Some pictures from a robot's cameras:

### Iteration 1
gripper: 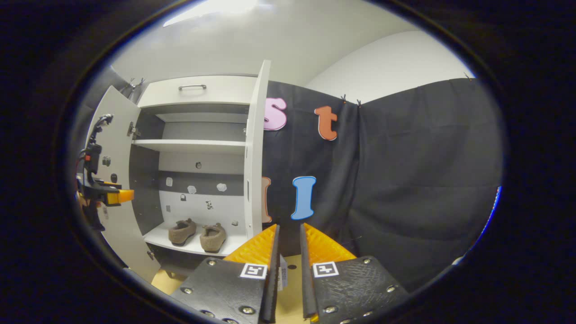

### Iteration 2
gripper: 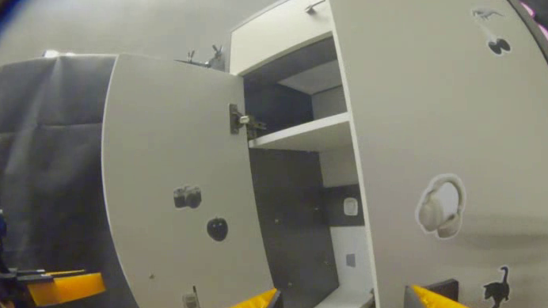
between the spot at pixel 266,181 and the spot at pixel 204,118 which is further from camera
the spot at pixel 266,181
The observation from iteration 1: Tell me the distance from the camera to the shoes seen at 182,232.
395 millimeters
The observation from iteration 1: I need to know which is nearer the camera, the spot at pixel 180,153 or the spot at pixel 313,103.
the spot at pixel 180,153
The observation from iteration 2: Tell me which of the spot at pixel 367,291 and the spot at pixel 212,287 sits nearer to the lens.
the spot at pixel 212,287
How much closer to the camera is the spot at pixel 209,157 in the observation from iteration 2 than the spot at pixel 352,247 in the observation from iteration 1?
426 millimeters
